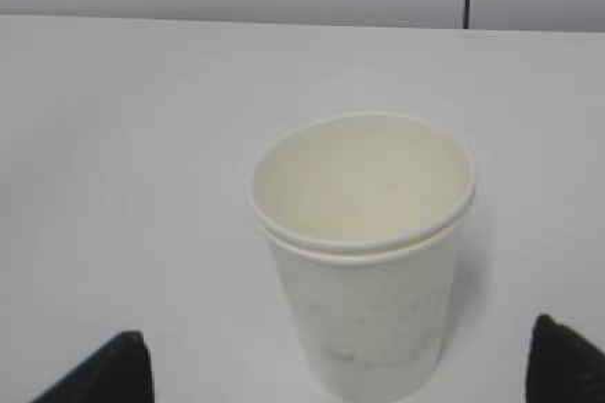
What's the actual width across the cup? Round it. 6 cm.
The cup: how long? Round it. 10 cm.
